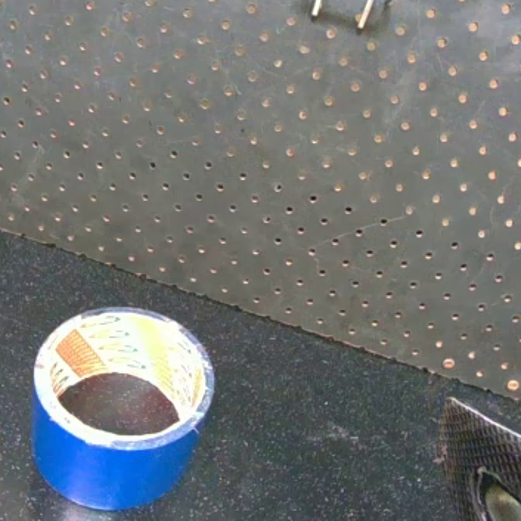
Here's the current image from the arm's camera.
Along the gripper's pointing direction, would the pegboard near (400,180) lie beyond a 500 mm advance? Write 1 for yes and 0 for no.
0
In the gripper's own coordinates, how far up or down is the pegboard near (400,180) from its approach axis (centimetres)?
Down 3.1 cm
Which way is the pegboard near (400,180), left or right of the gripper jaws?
Right
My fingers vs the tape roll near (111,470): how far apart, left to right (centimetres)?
Left 4.8 cm
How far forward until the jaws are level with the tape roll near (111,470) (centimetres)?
About 7.0 cm
